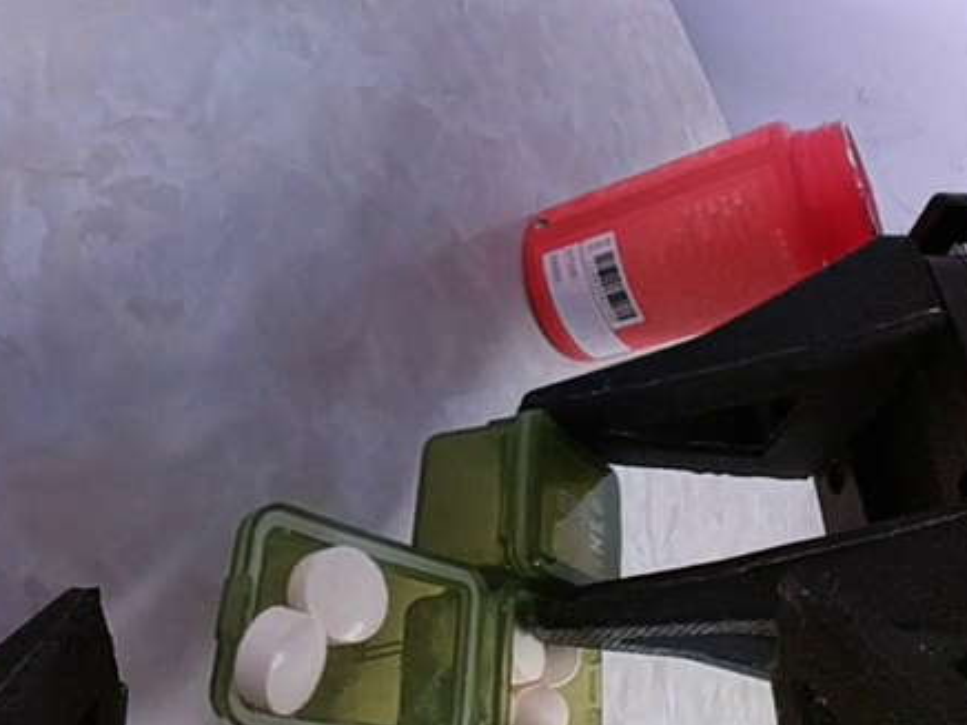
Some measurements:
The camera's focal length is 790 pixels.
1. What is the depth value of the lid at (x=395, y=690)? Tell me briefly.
From where the picture was taken, the lid at (x=395, y=690) is about 4 inches away.
